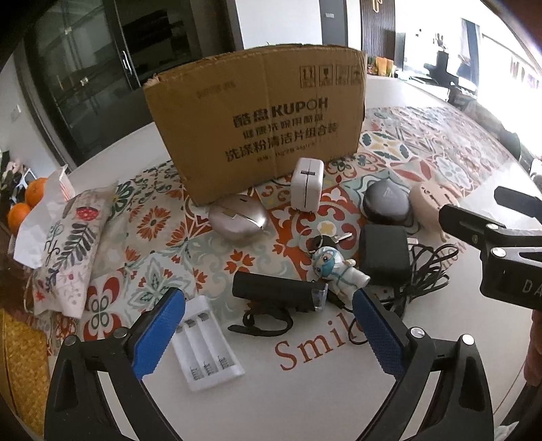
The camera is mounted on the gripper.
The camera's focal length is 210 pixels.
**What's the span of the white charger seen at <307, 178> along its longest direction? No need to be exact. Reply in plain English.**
Probably 0.06 m.

